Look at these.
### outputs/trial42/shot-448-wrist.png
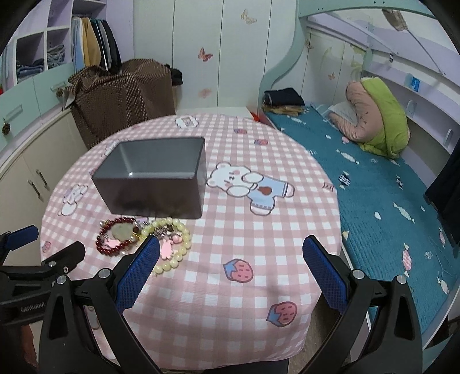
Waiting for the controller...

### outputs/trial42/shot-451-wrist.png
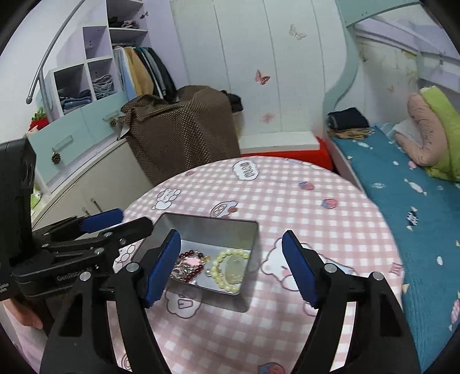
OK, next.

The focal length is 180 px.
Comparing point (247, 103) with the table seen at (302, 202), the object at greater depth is point (247, 103).
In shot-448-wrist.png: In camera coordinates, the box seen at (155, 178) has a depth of 178 millimeters.
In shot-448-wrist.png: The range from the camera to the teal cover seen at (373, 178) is 772 millimeters.
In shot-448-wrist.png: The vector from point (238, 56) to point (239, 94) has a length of 362 millimeters.
